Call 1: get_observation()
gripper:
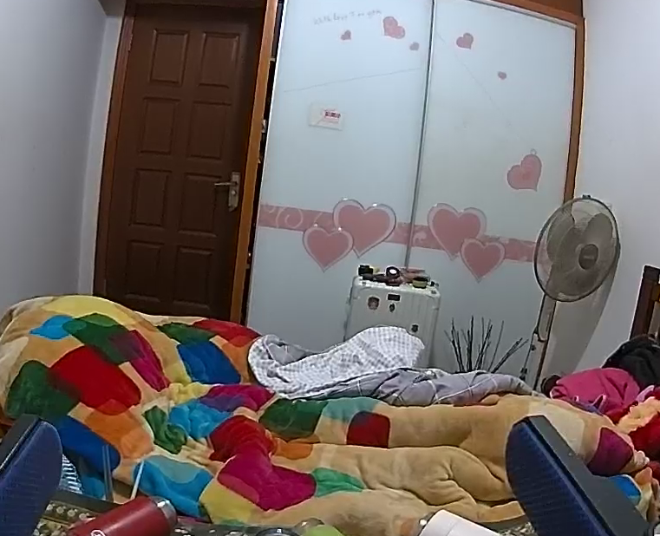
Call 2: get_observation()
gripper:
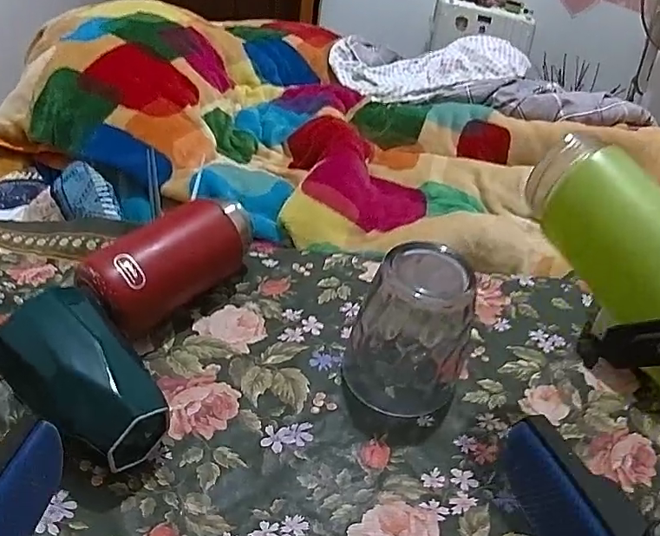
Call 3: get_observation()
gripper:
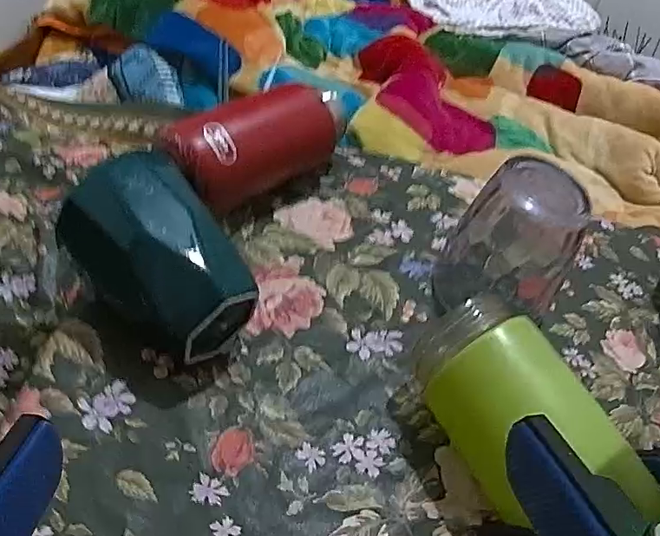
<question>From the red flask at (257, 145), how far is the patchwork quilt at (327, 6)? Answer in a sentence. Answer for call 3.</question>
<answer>The distance of the red flask at (257, 145) from the patchwork quilt at (327, 6) is about 0.66 m.</answer>
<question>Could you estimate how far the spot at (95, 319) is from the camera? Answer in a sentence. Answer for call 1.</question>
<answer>Judging by eye, the spot at (95, 319) is 1.10 m from the camera.</answer>
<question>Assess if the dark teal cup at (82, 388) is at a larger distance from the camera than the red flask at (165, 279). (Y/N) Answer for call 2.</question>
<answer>N</answer>
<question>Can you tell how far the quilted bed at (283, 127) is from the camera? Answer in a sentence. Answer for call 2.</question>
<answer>The distance between the lens and the quilted bed at (283, 127) is 0.82 m.</answer>
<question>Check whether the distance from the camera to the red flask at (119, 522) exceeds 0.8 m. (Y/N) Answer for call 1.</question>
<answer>N</answer>
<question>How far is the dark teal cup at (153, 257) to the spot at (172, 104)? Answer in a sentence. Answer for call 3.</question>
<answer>A string stretched from the dark teal cup at (153, 257) to the spot at (172, 104) would measure 0.39 m.</answer>
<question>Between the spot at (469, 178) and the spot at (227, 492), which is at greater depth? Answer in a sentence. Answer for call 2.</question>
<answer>As for the spot at (469, 178) and the spot at (227, 492), the farther away is the spot at (469, 178).</answer>
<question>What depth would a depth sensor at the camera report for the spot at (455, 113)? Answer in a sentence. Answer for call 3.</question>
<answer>From the lens, the spot at (455, 113) is about 0.64 m away.</answer>
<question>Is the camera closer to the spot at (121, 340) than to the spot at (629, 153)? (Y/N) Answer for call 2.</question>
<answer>Y</answer>
